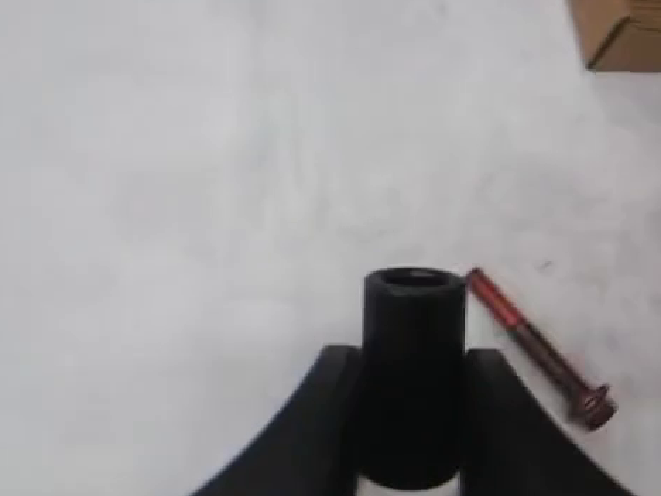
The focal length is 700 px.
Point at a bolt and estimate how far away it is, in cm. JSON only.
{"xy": [591, 403], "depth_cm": 25.9}
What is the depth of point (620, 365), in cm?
27.8
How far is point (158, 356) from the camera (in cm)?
24.4
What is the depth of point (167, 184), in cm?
26.8
